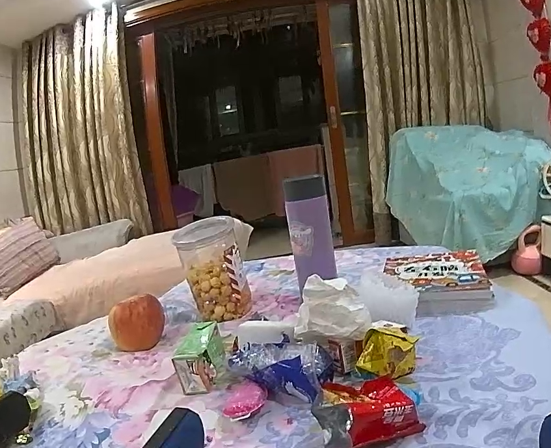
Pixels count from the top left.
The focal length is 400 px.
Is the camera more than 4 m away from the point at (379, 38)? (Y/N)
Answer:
N
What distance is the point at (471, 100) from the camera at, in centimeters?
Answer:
263.4
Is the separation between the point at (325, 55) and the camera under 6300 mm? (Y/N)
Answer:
Y
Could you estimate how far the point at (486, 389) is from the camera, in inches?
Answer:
11.7
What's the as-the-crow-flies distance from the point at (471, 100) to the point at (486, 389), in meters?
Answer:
2.861
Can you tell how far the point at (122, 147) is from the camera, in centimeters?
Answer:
273.2
